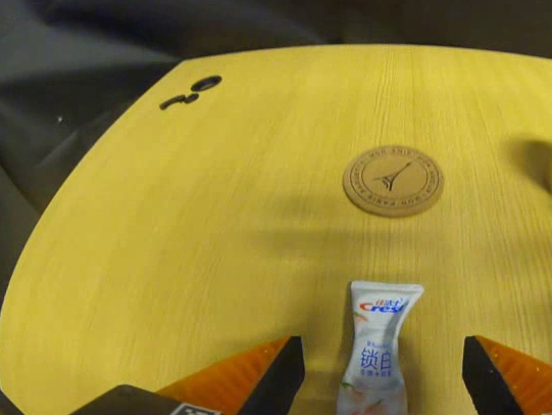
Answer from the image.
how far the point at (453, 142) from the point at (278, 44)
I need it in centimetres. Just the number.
40.6

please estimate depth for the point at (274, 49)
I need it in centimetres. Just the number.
55.3

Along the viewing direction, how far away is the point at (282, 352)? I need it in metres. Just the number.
0.134

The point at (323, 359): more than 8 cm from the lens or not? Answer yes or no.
yes

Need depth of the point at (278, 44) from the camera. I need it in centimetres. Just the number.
53.8

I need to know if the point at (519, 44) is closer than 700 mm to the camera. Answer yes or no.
yes

